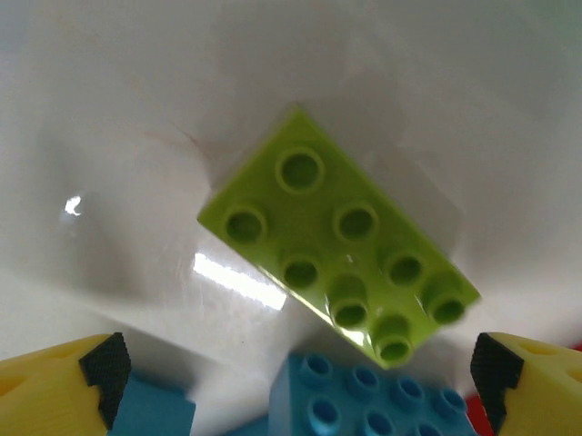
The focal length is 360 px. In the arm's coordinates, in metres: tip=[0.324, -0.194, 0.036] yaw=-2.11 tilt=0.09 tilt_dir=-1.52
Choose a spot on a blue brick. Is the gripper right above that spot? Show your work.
Blue brick: at (320, 399)
Spot straight below the gripper: (292, 311)
Offset right in the picture ≈ 0.006 m
Offset up in the picture ≈ -0.015 m
Picture right, in the arm's axes = (cos(yaw), sin(yaw)) = (cos(-2.11), sin(-2.11)) = (-0.513, -0.858)
Picture up, in the arm's axes = (-sin(yaw), cos(yaw)) = (0.858, -0.513)
Move = offset right · picture right + offset up · picture up = 0.006 · (-0.513, -0.858) + (-0.015) · (0.858, -0.513) = (-0.016, 0.003) m
Goal = tip + move = (0.324, -0.194) + (-0.016, 0.003) = (0.308, -0.191) m
Length of the move = √((-0.016)² + 0.003²) = 0.016 m
Lined up (within 0.02 m)? 0.016 < 0.02, so yes
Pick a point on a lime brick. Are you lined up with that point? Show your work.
Lime brick: at (300, 213)
Spot straight below the gripper: (292, 311)
Offset right in the picture ≈ 0.001 m
Offset up in the picture ≈ 0.040 m
Picture right, in the arm's axes = (cos(yaw), sin(yaw)) = (cos(-2.11), sin(-2.11)) = (-0.513, -0.858)
Picture up, in the arm's axes = (-sin(yaw), cos(yaw)) = (0.858, -0.513)
Move = offset right · picture right + offset up · picture up = 0.001 · (-0.513, -0.858) + 0.040 · (0.858, -0.513) = (0.034, -0.021) m
Goal = tip + move = (0.324, -0.194) + (0.034, -0.021) = (0.358, -0.215) m
Length of the move = √(0.034² + (-0.021)²) = 0.040 m
Lined up (within 0.02 m)? 0.040 ≥ 0.02, so no
